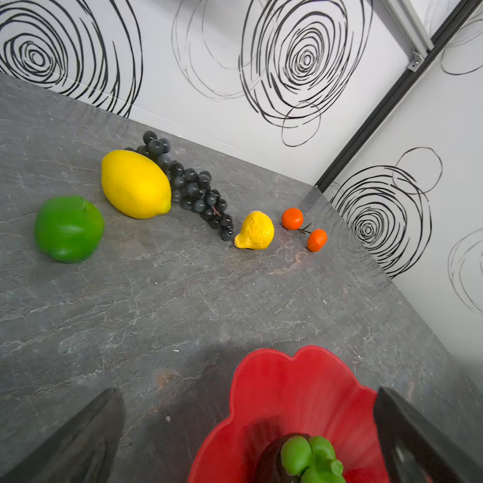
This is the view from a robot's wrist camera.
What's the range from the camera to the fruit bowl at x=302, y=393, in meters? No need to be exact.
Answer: About 0.27 m from the camera.
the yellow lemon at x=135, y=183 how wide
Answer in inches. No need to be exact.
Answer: 3 in
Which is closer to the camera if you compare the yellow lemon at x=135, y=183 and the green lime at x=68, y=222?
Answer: The green lime.
